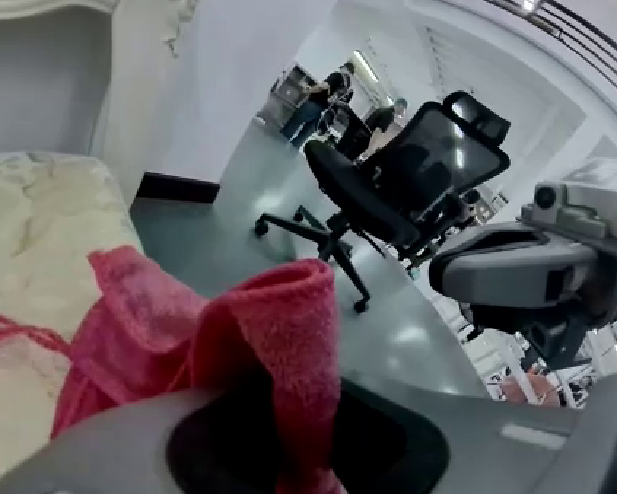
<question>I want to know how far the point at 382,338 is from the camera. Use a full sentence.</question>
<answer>The estimated depth of the point at 382,338 from the camera is 106.4 centimetres.</answer>
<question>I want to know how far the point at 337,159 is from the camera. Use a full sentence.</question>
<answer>The estimated depth of the point at 337,159 from the camera is 89.9 centimetres.</answer>
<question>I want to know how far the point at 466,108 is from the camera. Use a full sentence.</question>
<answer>The estimated depth of the point at 466,108 from the camera is 89.3 centimetres.</answer>
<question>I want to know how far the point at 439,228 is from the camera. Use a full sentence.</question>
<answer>The estimated depth of the point at 439,228 from the camera is 75.1 centimetres.</answer>
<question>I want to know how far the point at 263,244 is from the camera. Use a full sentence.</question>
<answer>The estimated depth of the point at 263,244 from the camera is 95.4 centimetres.</answer>
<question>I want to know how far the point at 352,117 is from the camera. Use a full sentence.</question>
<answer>The estimated depth of the point at 352,117 from the camera is 87.3 centimetres.</answer>
